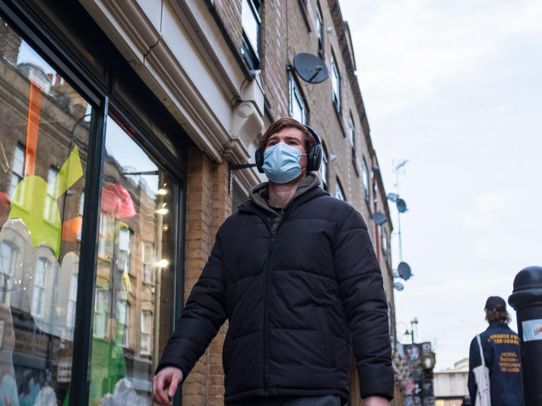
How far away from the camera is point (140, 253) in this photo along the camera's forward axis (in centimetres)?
545

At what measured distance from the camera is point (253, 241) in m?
2.95

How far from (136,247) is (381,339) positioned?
10.4 ft

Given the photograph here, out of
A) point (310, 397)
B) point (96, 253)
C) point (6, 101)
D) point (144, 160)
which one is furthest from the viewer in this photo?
point (144, 160)

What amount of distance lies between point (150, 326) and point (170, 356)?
111 inches

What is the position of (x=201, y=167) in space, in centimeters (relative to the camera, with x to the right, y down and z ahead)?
(-69, -36, 666)

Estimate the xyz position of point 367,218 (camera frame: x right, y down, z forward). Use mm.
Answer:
(3348, 546, 23500)

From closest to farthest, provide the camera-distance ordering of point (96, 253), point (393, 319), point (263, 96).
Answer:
point (96, 253), point (263, 96), point (393, 319)

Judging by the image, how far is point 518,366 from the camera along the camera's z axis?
6.40 metres

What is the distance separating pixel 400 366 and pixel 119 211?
24.7 meters

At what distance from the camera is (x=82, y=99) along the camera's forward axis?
4635 mm

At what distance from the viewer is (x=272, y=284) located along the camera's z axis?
2.77 meters

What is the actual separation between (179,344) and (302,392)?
0.64m

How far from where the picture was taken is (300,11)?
42.4 feet

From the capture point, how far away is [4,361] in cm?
353

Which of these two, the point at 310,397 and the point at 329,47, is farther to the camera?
the point at 329,47

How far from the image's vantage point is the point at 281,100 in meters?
10.0

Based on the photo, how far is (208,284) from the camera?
10.1 feet

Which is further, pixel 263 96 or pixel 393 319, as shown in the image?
pixel 393 319

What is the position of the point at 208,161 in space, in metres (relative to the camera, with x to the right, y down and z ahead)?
(-0.64, -0.42, 6.90)

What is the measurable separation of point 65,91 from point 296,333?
8.55ft

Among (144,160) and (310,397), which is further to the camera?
(144,160)

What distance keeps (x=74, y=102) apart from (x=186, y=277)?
2.34 metres
